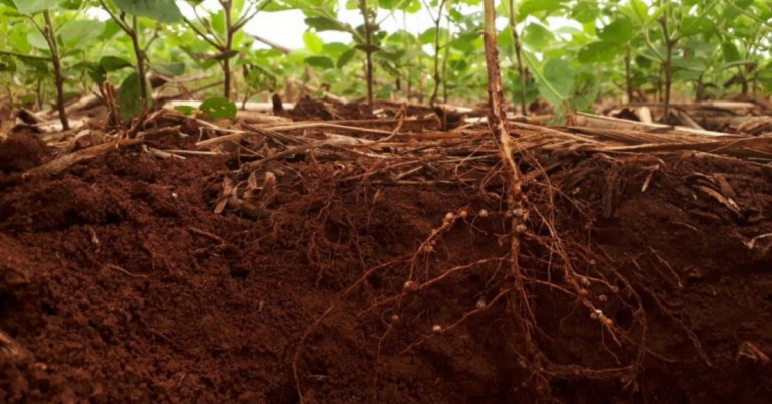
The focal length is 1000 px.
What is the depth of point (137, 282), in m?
0.517
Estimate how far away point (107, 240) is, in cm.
52.7
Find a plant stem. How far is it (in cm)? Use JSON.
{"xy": [56, 68], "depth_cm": 67.3}
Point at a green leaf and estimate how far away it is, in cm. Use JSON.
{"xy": [131, 97], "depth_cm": 68.7}
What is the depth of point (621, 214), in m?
0.560
